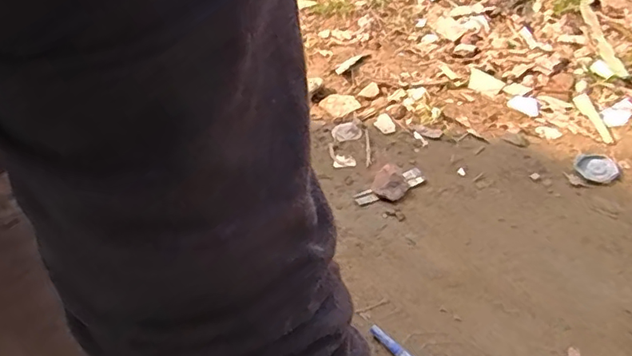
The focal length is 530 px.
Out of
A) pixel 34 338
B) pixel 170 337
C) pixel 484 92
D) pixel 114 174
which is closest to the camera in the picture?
pixel 114 174

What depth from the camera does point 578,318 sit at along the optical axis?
645mm

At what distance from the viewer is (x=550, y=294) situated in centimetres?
67.1

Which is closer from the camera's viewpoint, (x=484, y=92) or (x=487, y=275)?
(x=487, y=275)

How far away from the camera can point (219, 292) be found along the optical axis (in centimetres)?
16.3

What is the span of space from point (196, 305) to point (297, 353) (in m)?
0.047

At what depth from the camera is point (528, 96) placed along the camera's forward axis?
0.939 m

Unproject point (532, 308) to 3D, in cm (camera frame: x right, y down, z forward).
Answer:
(25.8, 15.6, 65.3)

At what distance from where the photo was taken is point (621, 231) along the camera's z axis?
73.9cm

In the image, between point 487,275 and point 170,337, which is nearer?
point 170,337

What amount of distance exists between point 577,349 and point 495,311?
0.091m

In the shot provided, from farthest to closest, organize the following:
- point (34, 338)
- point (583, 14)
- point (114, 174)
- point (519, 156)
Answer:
point (583, 14)
point (519, 156)
point (34, 338)
point (114, 174)

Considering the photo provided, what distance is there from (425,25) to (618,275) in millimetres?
625

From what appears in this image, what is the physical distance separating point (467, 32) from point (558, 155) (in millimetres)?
352

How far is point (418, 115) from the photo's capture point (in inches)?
36.58

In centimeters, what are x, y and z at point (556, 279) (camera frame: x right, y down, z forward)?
(30.3, 12.9, 69.3)

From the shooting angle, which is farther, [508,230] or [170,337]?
[508,230]

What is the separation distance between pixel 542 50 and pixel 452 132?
0.921 ft

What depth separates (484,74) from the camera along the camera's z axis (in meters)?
0.991

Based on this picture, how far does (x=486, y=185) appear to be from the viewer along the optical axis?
31.94 inches

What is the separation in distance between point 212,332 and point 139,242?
1.59 inches

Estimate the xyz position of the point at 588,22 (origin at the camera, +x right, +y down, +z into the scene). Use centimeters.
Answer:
(52.2, -29.9, 105.6)

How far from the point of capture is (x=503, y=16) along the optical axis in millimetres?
1095
